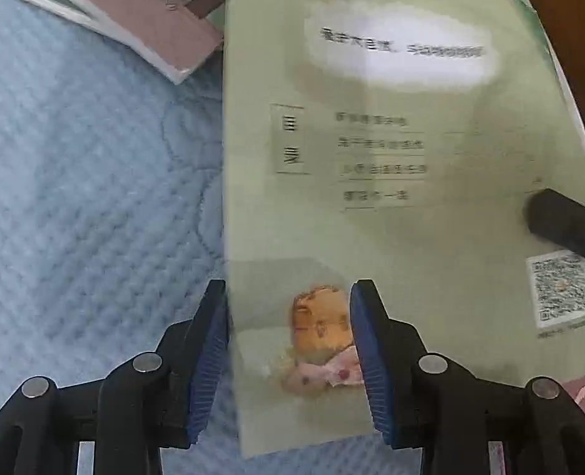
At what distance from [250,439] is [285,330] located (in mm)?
42

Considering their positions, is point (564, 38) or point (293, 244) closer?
point (293, 244)

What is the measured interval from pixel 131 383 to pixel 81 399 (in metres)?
0.015

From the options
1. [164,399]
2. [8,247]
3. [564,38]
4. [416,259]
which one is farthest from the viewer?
[564,38]

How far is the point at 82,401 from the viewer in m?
0.071

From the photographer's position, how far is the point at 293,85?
0.137 meters

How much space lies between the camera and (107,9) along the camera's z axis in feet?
0.361

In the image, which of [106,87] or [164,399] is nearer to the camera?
[164,399]

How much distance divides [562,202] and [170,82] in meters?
0.158

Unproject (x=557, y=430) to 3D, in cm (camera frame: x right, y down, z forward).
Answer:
(5.0, 3.9, 5.4)

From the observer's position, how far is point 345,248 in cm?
13.5

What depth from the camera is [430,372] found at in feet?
0.249

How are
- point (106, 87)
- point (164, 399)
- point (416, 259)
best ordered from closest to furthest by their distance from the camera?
point (164, 399)
point (106, 87)
point (416, 259)

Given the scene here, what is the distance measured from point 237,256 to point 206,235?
0.014m

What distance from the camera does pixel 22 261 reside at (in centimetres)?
9.9

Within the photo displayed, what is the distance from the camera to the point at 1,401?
0.285 feet

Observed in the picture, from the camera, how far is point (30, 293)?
99 millimetres

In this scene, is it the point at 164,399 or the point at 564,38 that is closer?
the point at 164,399

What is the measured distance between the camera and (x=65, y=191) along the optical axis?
0.109 meters

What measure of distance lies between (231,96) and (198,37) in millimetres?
28

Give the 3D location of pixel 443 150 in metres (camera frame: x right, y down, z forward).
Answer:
(0.064, -0.036, 0.151)

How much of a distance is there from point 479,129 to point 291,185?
9.3 centimetres

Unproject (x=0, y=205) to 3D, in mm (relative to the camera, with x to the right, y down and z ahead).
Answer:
(-94, -7, 97)
